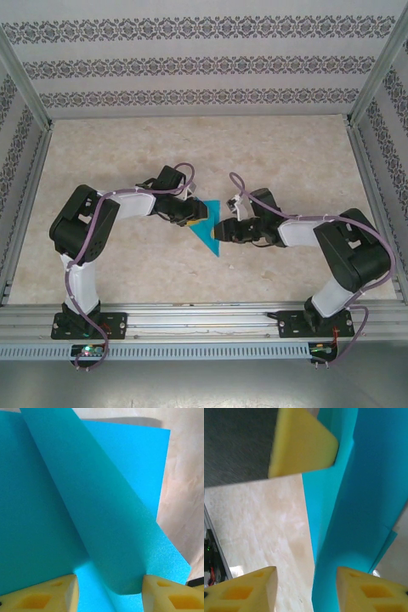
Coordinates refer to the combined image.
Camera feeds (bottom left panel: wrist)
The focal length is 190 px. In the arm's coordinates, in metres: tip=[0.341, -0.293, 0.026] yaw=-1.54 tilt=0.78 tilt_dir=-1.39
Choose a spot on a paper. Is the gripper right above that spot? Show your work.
Paper: pixel (30, 518)
Spot straight below the gripper: (109, 583)
Offset right in the picture ≈ -0.030 m
Offset up in the picture ≈ 0.040 m
Picture right, in the arm's axes = (cos(yaw), sin(yaw)) = (cos(-1.54), sin(-1.54)) = (0.031, -1.000)
Picture up, in the arm's axes = (-sin(yaw), cos(yaw)) = (1.000, 0.031)
Move = offset right · picture right + offset up · picture up = -0.030 · (0.031, -1.000) + 0.040 · (1.000, 0.031) = (0.039, 0.031) m
Target = tip + move = (0.341, -0.293) + (0.039, 0.031) = (0.380, -0.262) m
Length of the move = √(0.039² + 0.031²) = 0.050 m
Lined up (within 0.02 m)? 0.050 ≥ 0.02, so no
